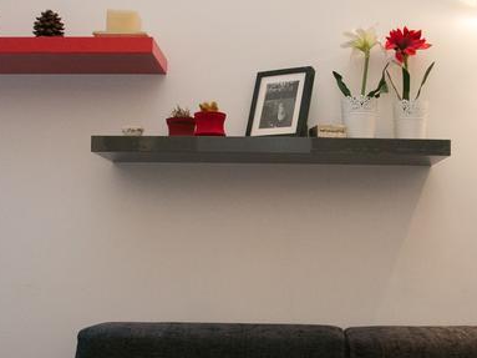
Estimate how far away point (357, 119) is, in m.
2.404
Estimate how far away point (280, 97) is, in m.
2.496
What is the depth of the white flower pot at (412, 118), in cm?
242.0
